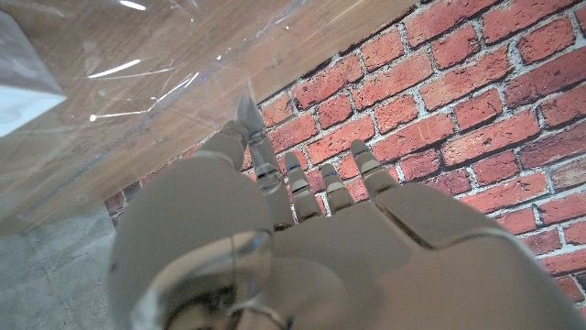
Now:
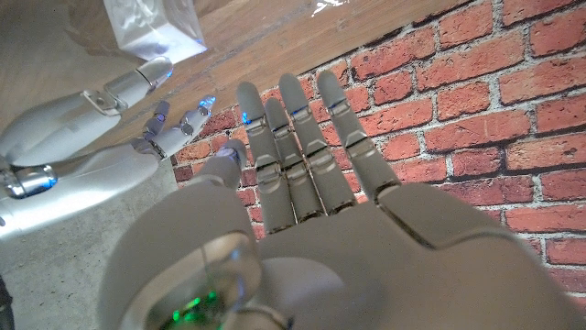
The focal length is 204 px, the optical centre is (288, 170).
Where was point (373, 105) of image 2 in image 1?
[320, 130]
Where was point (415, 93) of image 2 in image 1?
[355, 113]
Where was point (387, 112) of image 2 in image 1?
[335, 134]
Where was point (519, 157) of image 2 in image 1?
[452, 153]
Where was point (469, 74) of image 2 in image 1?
[396, 90]
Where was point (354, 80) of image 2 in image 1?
[299, 109]
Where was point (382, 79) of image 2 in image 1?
[323, 104]
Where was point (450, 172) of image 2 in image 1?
[402, 179]
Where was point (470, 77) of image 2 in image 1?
[397, 92]
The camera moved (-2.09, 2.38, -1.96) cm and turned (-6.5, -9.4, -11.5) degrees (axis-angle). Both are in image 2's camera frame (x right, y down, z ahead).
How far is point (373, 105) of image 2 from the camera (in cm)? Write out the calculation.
Same point in image 1: (320, 130)
Lens distortion: small, but non-square pixels can throw off triangulation
Depth ≈ 52.2 cm
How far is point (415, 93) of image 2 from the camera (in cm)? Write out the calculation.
Same point in image 1: (355, 113)
Lens distortion: small, but non-square pixels can throw off triangulation
Depth ≈ 48.1 cm
